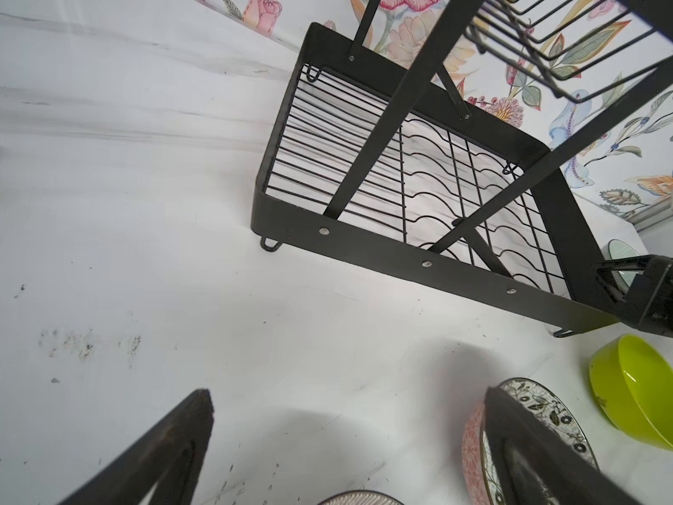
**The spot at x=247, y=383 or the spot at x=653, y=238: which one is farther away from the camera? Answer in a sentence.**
Between the spot at x=247, y=383 and the spot at x=653, y=238, the more distant from the lens is the spot at x=653, y=238.

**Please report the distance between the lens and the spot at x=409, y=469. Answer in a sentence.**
The range from the camera to the spot at x=409, y=469 is 22.2 cm.

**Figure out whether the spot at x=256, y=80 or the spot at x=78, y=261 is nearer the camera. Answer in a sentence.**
For the spot at x=78, y=261 versus the spot at x=256, y=80, closer to the camera is the spot at x=78, y=261.

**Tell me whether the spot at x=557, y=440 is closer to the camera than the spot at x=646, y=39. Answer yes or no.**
Yes

